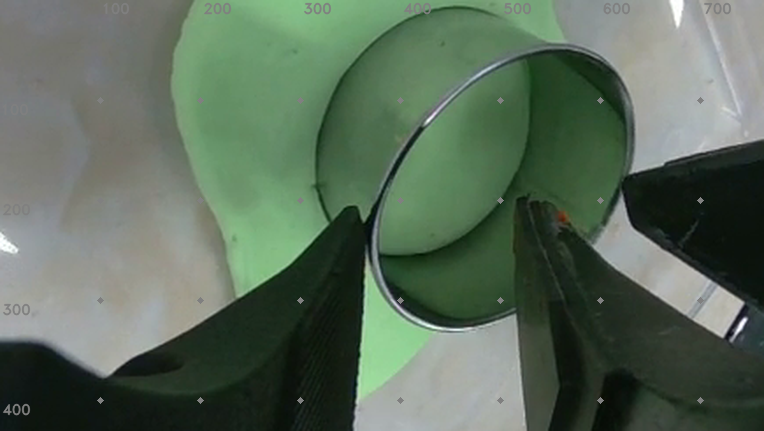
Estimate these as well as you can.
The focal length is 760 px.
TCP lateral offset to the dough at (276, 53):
Left: 3.6 centimetres.
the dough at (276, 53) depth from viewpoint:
15.7 centimetres.
